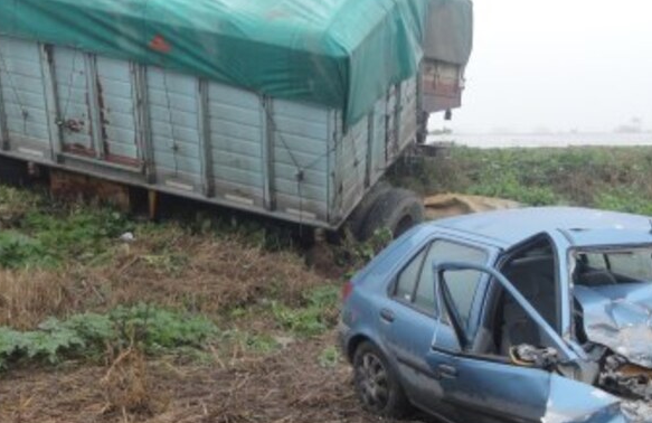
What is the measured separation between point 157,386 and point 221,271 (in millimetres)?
3049

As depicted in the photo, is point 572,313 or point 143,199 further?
point 143,199

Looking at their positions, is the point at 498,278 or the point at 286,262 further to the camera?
the point at 286,262

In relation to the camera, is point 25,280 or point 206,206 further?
point 206,206

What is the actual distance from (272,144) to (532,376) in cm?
576

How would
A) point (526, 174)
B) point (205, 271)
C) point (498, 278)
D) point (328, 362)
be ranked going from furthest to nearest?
1. point (526, 174)
2. point (205, 271)
3. point (328, 362)
4. point (498, 278)

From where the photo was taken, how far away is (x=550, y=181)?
15.5m

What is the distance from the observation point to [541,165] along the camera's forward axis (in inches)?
625

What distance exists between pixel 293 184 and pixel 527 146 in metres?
11.2

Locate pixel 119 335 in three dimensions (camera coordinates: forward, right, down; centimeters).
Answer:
(726, -164, 98)

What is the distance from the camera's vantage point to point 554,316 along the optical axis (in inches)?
191

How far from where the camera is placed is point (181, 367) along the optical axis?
22.8ft

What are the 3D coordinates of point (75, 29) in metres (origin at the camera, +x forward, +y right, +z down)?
(10.46, -2.84, -2.06)

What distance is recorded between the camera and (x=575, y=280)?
4.92m

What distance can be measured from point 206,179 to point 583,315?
6.35m

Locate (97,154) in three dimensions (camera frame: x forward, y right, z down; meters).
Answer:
(10.96, -2.72, -0.67)

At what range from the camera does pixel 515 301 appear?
492 centimetres

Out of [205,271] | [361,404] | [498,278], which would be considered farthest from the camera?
[205,271]

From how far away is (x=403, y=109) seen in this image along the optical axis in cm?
1213

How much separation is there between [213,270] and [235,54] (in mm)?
2263

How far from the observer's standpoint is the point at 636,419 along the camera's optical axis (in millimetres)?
3909

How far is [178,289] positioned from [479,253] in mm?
4263

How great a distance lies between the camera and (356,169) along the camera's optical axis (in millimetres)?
10148
